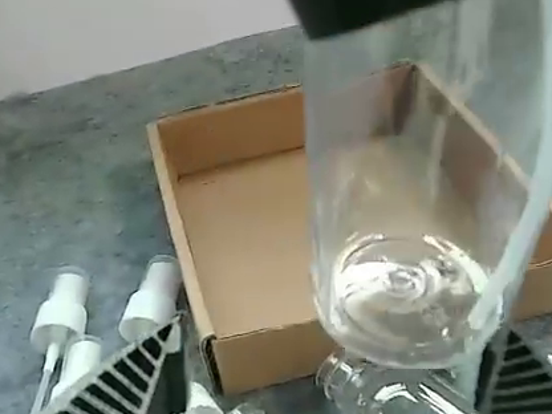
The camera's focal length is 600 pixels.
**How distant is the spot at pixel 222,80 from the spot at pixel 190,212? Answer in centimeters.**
13.9 cm.

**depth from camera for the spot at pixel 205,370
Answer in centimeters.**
24.6 cm.

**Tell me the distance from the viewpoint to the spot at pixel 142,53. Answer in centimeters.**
44.9 cm.

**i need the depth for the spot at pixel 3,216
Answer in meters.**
0.331 m.

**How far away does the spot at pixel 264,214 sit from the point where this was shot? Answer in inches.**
12.5 in.

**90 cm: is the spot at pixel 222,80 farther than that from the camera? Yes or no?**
No.

